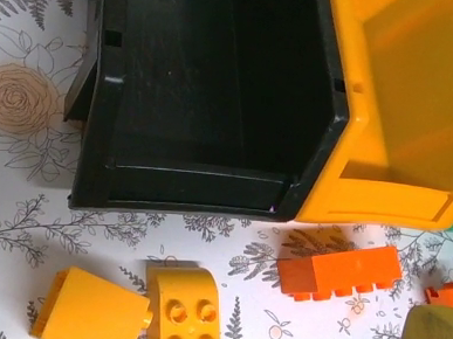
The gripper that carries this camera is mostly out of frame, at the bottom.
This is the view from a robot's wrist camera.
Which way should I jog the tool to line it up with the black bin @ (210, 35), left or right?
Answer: right
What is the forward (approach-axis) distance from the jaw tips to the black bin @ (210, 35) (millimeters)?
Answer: 231
